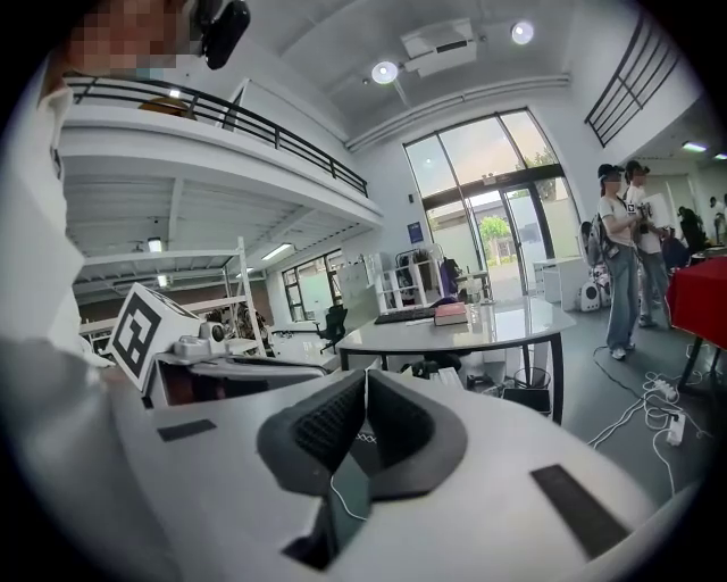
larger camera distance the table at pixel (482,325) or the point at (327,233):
the point at (327,233)
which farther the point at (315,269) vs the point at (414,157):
the point at (315,269)
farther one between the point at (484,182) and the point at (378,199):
the point at (378,199)
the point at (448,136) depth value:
332 centimeters
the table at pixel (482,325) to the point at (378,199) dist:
433 centimeters
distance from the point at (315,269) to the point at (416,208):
364 centimeters
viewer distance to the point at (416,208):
384 centimeters
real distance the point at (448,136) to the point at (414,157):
106 centimeters
